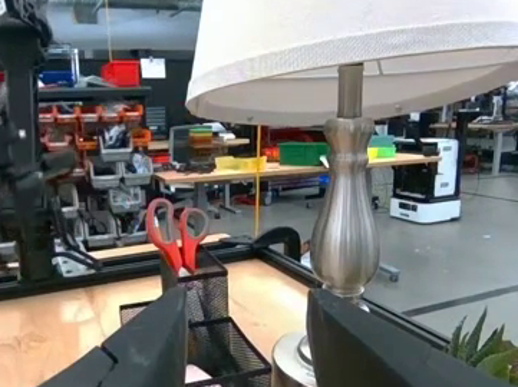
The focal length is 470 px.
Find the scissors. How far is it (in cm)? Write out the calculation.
Position in the image: (178, 254)
Edge pixels: (146, 229), (198, 244)
Apparent span = sqrt((198 - 146)**2 + (244 - 229)**2) = 54 px
Actual span ~ 6.2 cm
Distance = focal length * actual span / apparent span = 470 * 6.2 / 54 = 54.0 cm
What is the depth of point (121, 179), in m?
2.282
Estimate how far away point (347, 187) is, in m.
0.378
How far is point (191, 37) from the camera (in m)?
5.400
